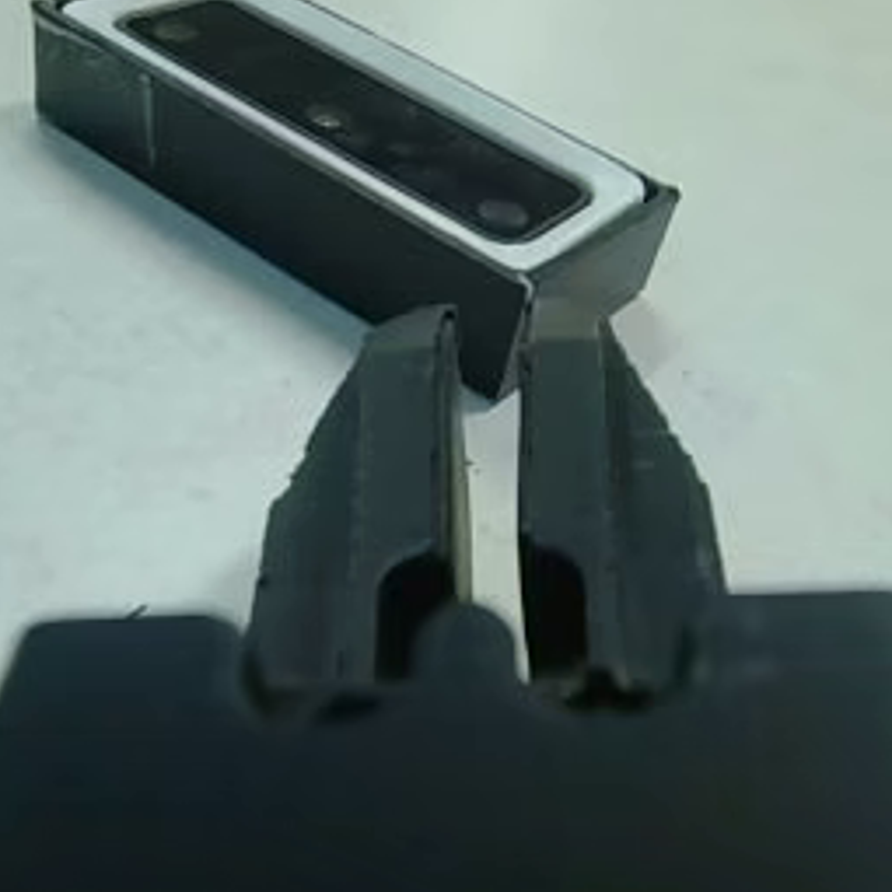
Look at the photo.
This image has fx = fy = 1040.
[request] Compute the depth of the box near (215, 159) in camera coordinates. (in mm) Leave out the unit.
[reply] 167
